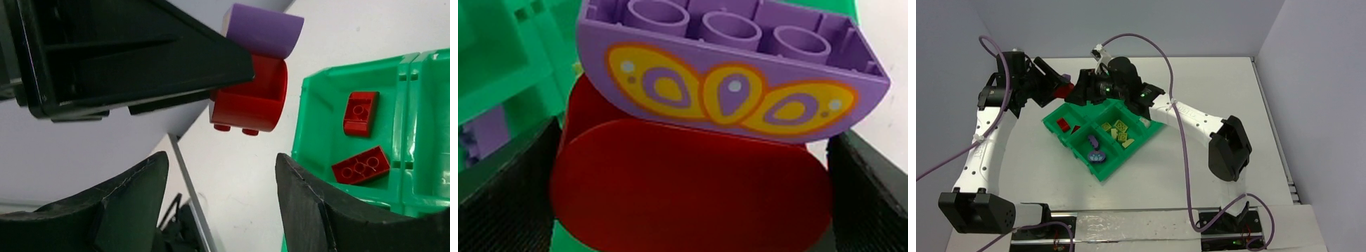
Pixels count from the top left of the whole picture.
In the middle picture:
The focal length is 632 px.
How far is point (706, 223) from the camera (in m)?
0.141
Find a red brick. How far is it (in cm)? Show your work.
Location: (691, 212)
Endpoints: (558, 152), (820, 237)
Span in the image = sqrt((820 - 558)**2 + (237 - 152)**2) = 275 px
Actual span ~ 6.2 cm
Distance from the camera = focal length * actual span / span in the image = 632 * 6.2 / 275 = 14.2 cm
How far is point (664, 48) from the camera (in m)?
0.115
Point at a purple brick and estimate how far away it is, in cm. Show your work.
Location: (727, 60)
Endpoints: (577, 31), (883, 95)
Span in the image = sqrt((883 - 577)**2 + (95 - 31)**2) = 313 px
Actual span ~ 6.1 cm
Distance from the camera = focal length * actual span / span in the image = 632 * 6.1 / 313 = 12.3 cm
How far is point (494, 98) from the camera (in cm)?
30.8
